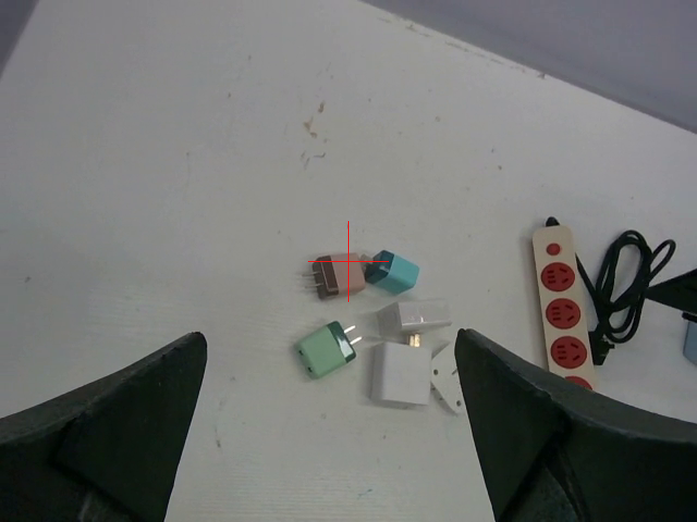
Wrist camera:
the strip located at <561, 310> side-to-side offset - 9.8 inches right.
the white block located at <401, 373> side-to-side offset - 2.1 inches right.
